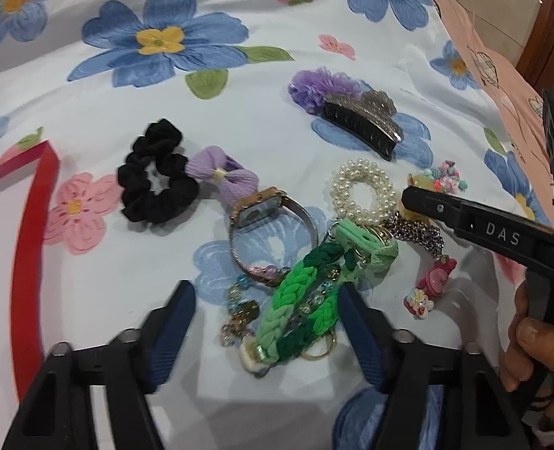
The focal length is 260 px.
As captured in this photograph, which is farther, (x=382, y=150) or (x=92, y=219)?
(x=382, y=150)

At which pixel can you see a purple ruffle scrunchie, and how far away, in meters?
(319, 87), 0.247 meters

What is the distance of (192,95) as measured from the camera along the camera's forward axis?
0.760ft

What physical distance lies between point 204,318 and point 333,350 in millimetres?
76

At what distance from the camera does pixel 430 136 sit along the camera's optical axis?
27.9 cm

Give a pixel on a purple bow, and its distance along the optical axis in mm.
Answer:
[235, 178], 164 mm

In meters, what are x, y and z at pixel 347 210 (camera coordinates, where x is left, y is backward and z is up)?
(-0.052, -0.184, 0.010)

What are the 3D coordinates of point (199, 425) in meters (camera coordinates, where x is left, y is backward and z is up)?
(0.039, -0.099, -0.105)

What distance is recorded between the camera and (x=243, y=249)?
0.525 ft

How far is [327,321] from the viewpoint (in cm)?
13.1

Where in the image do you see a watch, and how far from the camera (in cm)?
(265, 232), 16.9 cm

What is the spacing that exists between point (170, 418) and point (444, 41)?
0.706m

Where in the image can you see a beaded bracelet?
[239, 307]

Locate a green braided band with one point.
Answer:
(299,303)

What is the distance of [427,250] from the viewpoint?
0.181 metres

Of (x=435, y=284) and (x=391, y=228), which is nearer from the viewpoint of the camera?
(x=435, y=284)

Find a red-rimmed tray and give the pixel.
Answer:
(35, 237)

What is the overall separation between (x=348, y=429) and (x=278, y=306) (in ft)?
0.243

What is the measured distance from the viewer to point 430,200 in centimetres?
15.2

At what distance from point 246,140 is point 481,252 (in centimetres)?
23.8

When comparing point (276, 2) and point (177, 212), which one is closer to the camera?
point (177, 212)

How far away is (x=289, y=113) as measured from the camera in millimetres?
244

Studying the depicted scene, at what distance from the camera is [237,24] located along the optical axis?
1.091 feet
